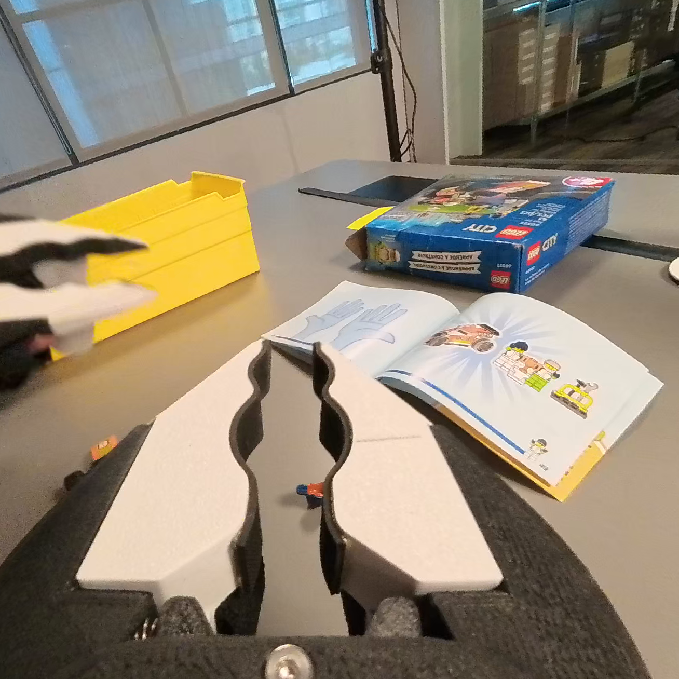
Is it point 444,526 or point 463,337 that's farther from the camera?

Point 463,337

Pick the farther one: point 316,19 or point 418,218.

Point 316,19

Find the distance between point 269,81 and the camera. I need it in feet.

About 10 ft

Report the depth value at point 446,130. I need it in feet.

About 11 ft

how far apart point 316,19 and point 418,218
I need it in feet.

About 11 ft

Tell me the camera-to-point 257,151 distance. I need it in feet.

About 10 ft

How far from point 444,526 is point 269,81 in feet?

About 12 ft

